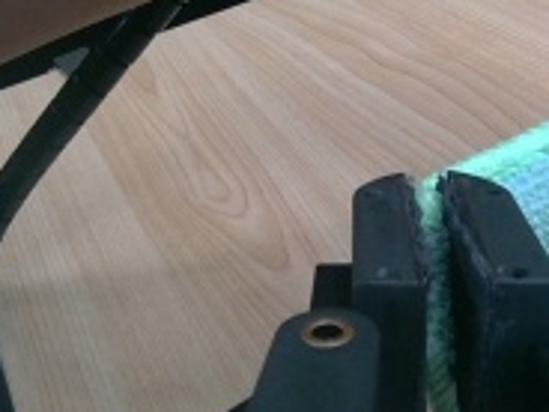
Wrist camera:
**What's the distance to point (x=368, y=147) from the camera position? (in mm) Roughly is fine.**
289

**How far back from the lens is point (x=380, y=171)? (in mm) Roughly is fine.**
276

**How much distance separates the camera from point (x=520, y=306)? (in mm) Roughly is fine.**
70

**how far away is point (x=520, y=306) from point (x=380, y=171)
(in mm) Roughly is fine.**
208

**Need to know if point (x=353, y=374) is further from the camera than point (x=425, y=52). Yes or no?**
No.

